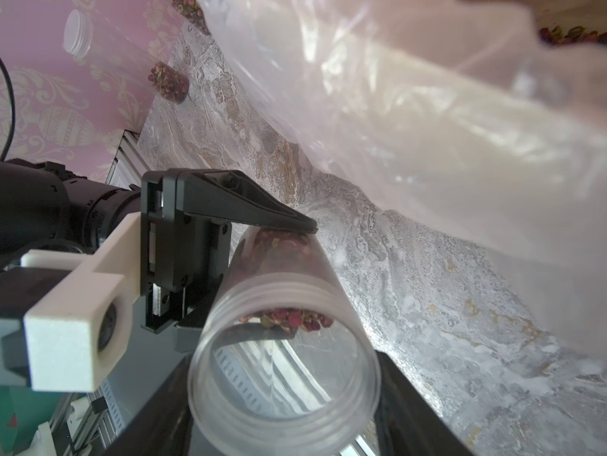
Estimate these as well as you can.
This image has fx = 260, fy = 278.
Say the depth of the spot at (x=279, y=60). 6.7 centimetres
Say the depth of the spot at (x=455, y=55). 4.5 centimetres
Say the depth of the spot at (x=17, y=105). 42.9 centimetres
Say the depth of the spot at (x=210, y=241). 18.6 centimetres
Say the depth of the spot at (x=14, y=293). 7.9 centimetres
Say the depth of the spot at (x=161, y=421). 6.4 centimetres
